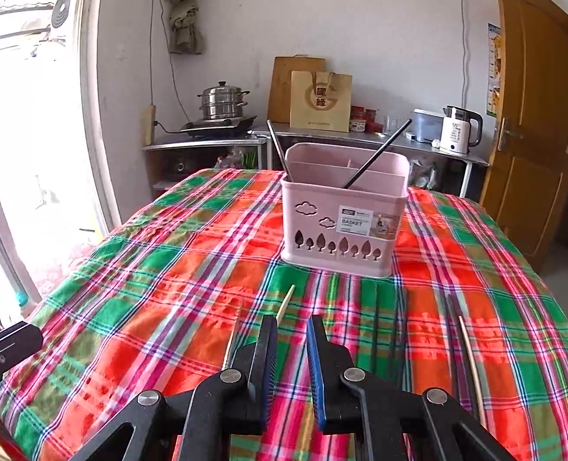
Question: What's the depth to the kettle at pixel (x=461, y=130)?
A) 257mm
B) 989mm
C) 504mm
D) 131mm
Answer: B

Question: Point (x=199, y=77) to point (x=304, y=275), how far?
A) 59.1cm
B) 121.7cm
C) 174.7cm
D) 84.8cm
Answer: C

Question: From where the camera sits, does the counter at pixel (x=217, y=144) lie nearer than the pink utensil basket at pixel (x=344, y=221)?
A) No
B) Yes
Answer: A

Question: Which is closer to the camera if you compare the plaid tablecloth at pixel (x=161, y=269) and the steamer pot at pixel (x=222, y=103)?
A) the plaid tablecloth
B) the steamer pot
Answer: A

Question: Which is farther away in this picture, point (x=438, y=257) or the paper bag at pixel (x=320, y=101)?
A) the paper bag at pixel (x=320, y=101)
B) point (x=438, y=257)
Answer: A

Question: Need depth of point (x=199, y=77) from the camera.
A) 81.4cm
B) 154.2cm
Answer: B

